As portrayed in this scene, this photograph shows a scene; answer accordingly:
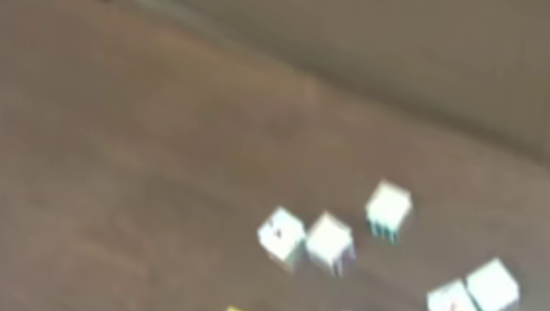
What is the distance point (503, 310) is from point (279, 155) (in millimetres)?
260

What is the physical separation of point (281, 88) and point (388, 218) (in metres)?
0.22

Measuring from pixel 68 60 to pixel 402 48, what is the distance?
422 millimetres

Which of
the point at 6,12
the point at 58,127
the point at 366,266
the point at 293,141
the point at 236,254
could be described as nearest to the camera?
the point at 366,266

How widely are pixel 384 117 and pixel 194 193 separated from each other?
7.81 inches

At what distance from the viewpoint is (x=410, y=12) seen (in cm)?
52.8

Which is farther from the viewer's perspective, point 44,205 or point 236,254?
point 44,205

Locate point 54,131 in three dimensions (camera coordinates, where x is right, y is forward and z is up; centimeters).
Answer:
(-23.8, 73.2, 2.6)

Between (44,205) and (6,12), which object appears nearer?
(44,205)

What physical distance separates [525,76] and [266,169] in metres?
0.26

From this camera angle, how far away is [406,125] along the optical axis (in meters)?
0.61

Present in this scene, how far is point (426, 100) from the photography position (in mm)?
615

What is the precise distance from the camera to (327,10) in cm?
61.2

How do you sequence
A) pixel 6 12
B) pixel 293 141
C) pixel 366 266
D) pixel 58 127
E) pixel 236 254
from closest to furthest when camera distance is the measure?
pixel 366 266 → pixel 236 254 → pixel 293 141 → pixel 58 127 → pixel 6 12

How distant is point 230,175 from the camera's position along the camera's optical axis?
25.00 inches

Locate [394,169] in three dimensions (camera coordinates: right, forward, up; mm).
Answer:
(113, 590, -13)

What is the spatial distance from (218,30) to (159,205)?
0.26 metres

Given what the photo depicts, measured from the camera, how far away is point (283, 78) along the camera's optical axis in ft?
2.26

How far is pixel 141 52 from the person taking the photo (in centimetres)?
77.2

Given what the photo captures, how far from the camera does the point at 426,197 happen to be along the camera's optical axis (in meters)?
0.56

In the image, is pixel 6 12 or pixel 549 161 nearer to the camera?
pixel 549 161

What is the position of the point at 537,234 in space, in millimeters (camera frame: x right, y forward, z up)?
(220, 517, -66)

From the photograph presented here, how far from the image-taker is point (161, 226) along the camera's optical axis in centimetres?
62.3
